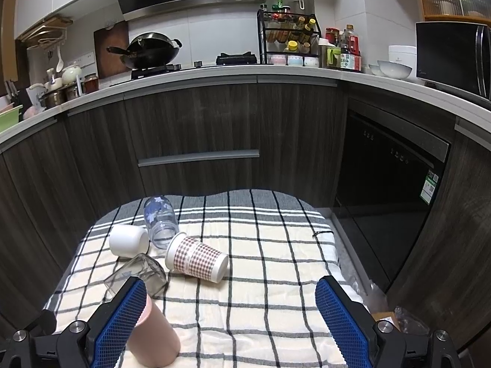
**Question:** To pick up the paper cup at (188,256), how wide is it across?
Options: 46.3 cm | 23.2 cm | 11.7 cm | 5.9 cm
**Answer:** 5.9 cm

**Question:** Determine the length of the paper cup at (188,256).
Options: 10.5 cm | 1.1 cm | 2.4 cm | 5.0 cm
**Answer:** 10.5 cm

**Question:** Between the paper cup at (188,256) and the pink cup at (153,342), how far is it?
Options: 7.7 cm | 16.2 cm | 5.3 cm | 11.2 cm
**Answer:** 16.2 cm

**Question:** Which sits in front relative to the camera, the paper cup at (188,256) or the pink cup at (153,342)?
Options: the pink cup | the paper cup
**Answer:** the pink cup

